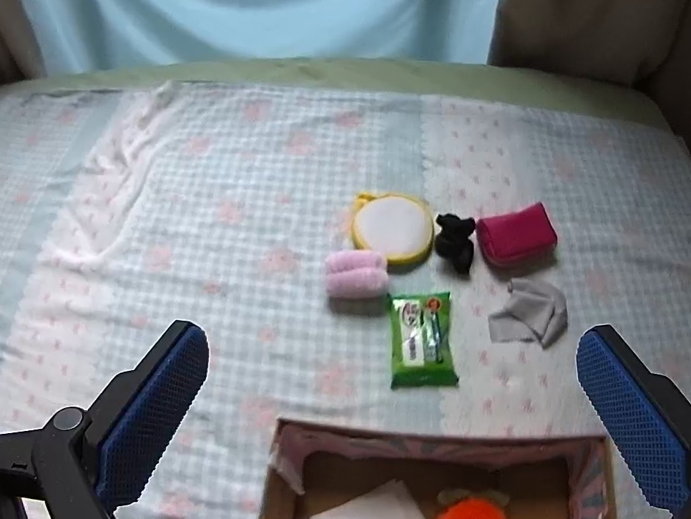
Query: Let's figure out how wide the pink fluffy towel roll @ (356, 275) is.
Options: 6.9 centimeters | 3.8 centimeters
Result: 6.9 centimeters
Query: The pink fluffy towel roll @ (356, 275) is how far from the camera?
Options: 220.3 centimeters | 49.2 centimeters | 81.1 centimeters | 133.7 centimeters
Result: 49.2 centimeters
